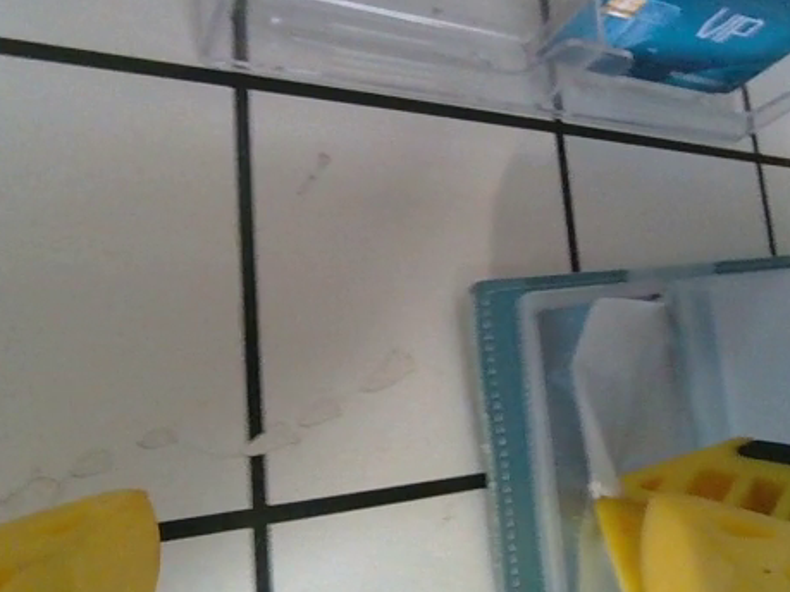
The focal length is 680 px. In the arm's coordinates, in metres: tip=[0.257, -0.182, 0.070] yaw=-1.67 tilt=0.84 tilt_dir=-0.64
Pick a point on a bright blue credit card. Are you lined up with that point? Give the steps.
Bright blue credit card: at (709, 9)
Spot straight below the gripper: (253, 494)
Gap right in the picture: about 0.116 m
Gap up in the picture: about 0.133 m
Picture right, in the arm's axes = (cos(yaw), sin(yaw)) = (cos(-1.67), sin(-1.67)) = (-0.099, -0.995)
Picture up, in the arm's axes = (-sin(yaw), cos(yaw)) = (0.995, -0.099)
Move = gap right * picture right + gap up * picture up = 0.116 * (-0.099, -0.995) + 0.133 * (0.995, -0.099) = (0.121, -0.129) m
New position = tip + move = (0.257, -0.182) + (0.121, -0.129) = (0.378, -0.311) m
Distance to move = sqrt(0.121^2 + (-0.129)^2) = 0.177 m
Lined up (within 0.02 m)? 0.177 >= 0.02, so no
